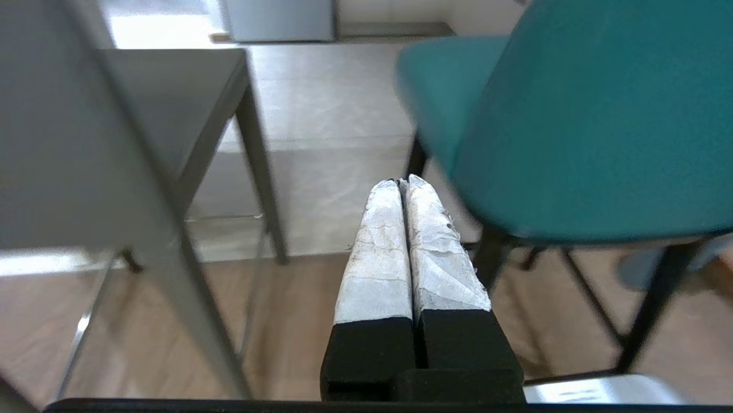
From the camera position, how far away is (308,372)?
31.63 inches

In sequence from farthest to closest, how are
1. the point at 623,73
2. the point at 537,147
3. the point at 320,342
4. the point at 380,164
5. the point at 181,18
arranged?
the point at 181,18 → the point at 380,164 → the point at 320,342 → the point at 537,147 → the point at 623,73

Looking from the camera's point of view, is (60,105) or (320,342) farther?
(320,342)

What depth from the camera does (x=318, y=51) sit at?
2.17 m

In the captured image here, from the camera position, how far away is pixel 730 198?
0.31 m

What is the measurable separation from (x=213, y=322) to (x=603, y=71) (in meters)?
0.46

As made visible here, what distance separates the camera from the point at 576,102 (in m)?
0.24

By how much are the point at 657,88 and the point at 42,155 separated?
1.348ft

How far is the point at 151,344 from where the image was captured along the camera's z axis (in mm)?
833

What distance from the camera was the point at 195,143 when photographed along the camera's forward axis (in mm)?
407

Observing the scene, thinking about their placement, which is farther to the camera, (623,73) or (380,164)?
(380,164)

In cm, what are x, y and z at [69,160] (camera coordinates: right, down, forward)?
(-21.9, -3.8, 27.2)

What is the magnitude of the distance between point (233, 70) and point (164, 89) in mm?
104

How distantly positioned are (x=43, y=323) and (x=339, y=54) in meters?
1.84

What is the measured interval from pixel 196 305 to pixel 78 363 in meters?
0.62

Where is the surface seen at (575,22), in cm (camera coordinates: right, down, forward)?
(11.9, -10.7, 21.0)

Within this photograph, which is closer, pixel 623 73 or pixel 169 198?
pixel 623 73

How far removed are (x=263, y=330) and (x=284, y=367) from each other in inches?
4.15

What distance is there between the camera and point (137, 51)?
22.47 inches

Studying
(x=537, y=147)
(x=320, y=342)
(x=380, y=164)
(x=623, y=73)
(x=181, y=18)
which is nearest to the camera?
(x=623, y=73)

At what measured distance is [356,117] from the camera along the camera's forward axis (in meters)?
1.62

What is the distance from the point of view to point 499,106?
0.28 metres

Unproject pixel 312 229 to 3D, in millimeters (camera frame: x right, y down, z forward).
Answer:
(-160, 54, 1113)
